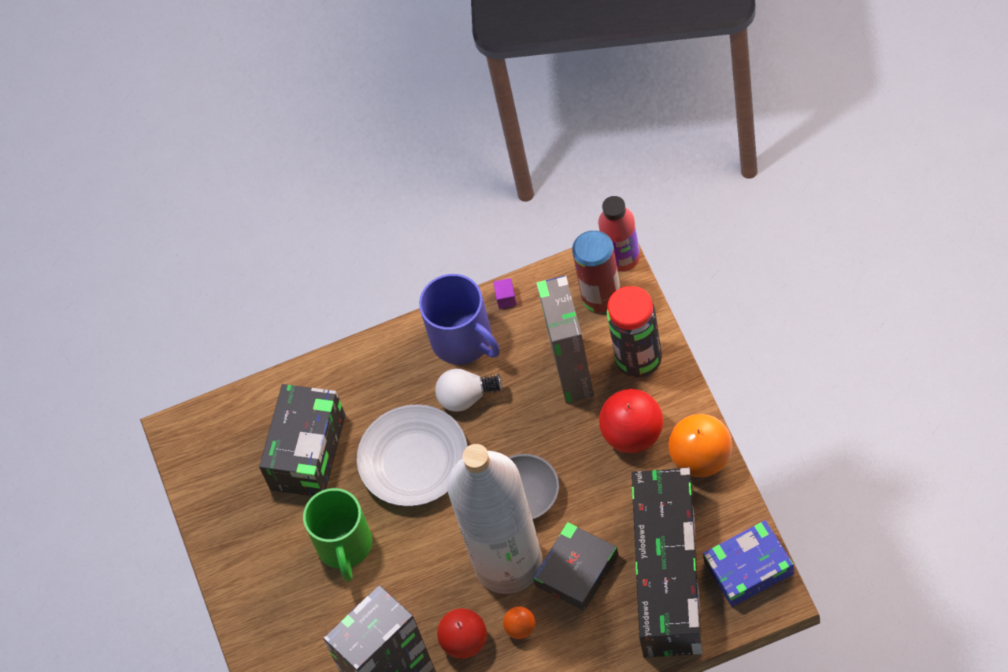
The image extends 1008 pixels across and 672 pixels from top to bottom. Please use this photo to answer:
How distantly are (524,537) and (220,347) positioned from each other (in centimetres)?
131.8

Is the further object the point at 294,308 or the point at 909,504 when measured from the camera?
the point at 294,308

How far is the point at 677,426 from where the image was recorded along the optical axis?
3298 mm

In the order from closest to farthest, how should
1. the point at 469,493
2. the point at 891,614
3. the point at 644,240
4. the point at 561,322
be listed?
the point at 469,493
the point at 561,322
the point at 891,614
the point at 644,240

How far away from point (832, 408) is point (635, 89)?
0.70m

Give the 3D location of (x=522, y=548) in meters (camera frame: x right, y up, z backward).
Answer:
(0.023, -0.260, -3.194)

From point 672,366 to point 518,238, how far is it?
40.74 inches

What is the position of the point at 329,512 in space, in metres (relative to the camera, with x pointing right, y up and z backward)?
(-0.223, -0.226, -3.339)

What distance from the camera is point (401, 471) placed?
3.38 metres

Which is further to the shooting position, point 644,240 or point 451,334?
point 644,240

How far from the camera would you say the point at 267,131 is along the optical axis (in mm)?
4570

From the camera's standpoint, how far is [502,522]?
310.5 centimetres

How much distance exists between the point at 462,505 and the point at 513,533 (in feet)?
0.31

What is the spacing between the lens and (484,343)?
135.30 inches

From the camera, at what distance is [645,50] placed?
14.936ft

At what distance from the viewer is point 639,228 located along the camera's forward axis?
438.4 centimetres

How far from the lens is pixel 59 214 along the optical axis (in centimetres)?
454.2

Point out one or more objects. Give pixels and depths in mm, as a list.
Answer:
- bottle (620, 232): 3402 mm
